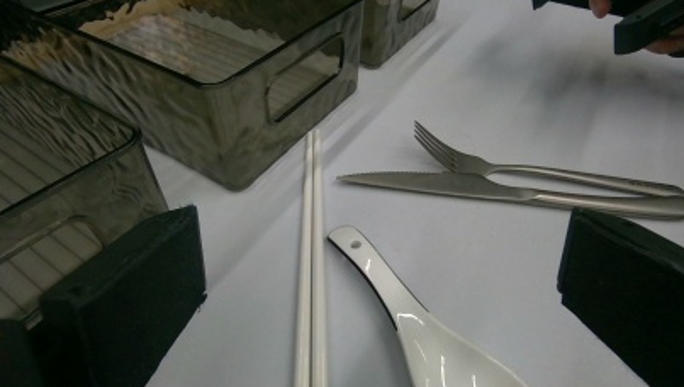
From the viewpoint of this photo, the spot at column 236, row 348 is 172 mm away.
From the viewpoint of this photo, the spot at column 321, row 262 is 204 mm away.
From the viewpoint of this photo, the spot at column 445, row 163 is 252 mm away.
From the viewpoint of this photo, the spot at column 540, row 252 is 215 mm away.
